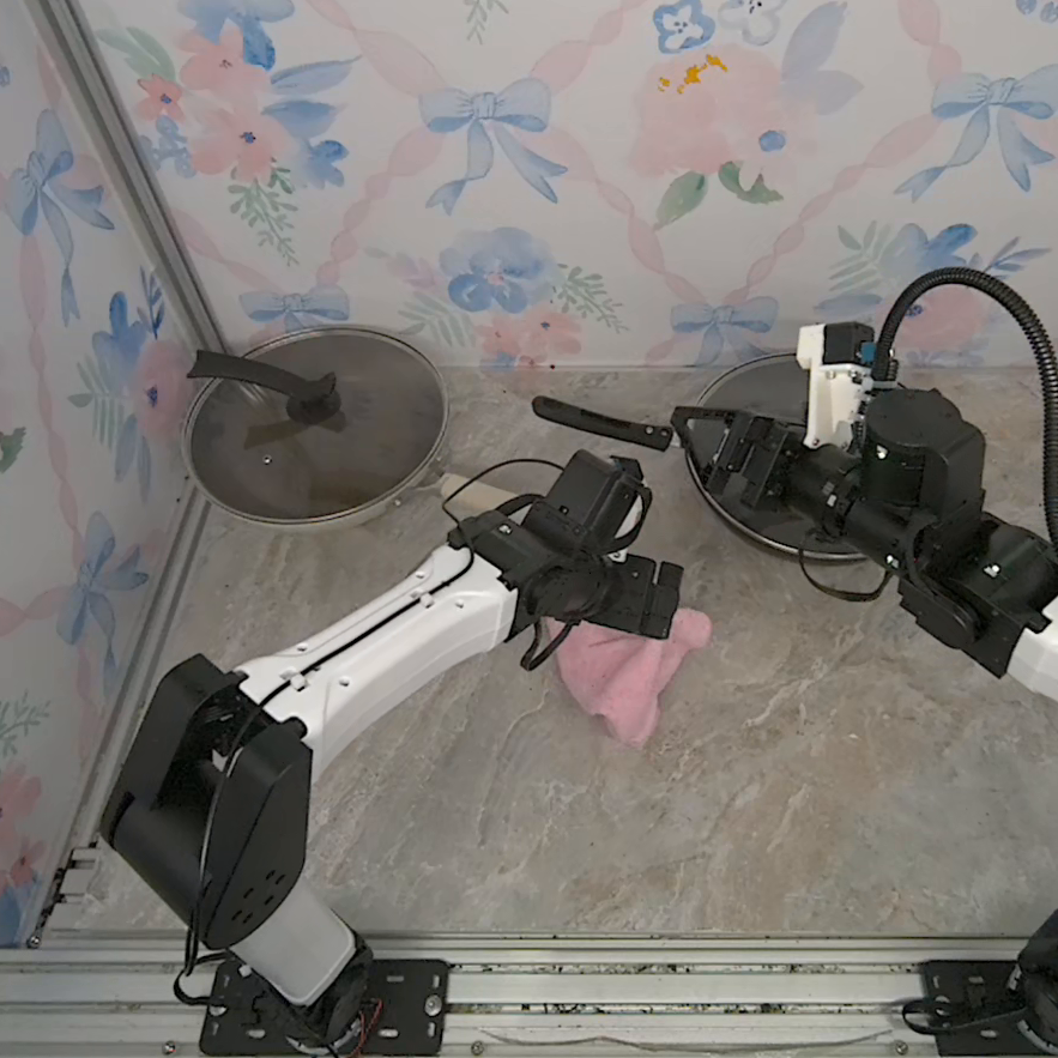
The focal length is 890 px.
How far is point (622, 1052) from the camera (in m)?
0.742
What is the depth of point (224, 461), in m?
1.077
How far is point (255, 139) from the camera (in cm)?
100.6
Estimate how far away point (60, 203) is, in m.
0.906
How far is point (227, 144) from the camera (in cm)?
100.5
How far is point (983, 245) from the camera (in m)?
1.116
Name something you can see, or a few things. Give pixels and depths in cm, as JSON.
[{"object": "aluminium base rail", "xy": [499, 1039], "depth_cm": 74.5}, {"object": "glass lid on steel pan", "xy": [295, 422], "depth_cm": 103.7}]
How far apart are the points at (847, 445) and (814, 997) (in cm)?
48.5
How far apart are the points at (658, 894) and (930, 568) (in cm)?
44.4
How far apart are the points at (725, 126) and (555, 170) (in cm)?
20.1
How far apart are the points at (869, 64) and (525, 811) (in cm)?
84.4
